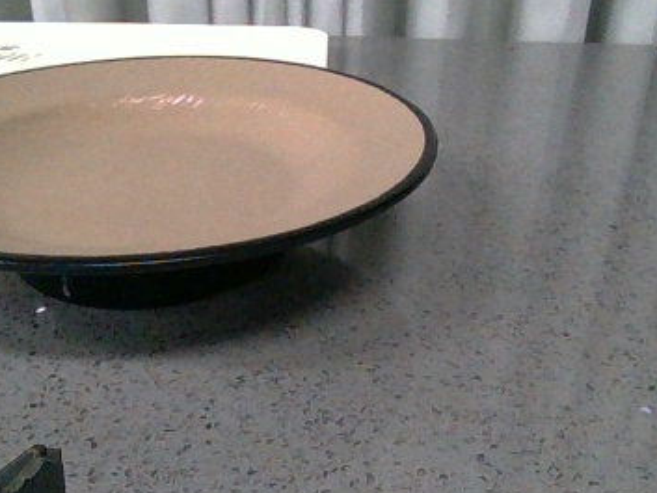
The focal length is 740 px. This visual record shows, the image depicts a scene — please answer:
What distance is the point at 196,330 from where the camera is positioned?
0.247m

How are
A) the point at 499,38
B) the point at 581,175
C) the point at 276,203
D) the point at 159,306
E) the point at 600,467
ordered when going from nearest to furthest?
1. the point at 600,467
2. the point at 159,306
3. the point at 276,203
4. the point at 581,175
5. the point at 499,38

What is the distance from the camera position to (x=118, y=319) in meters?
0.251

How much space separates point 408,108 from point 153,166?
115mm

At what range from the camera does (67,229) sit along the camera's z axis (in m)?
0.281

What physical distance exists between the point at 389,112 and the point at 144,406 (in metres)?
0.172

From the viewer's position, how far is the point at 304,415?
0.208 meters

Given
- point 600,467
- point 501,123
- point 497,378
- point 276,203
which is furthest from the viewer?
point 501,123

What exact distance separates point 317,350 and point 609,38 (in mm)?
590

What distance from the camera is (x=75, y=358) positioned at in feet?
0.756

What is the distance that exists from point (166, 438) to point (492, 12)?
62.2 cm

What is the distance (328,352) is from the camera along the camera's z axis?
0.779ft

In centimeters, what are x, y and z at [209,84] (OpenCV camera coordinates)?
(-5.9, -8.0, 37.1)

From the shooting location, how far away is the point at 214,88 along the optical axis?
14.58 inches

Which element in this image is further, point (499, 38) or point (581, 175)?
point (499, 38)

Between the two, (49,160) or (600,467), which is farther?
(49,160)

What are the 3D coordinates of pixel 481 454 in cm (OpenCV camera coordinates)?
(4.1, 5.6, 19.7)

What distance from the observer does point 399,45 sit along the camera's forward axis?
66.8cm

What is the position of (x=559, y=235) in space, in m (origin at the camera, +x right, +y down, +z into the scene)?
(0.099, -0.004, 0.327)

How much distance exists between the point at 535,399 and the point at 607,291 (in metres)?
0.081

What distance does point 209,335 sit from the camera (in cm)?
24.4

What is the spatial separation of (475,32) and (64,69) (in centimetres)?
46.6
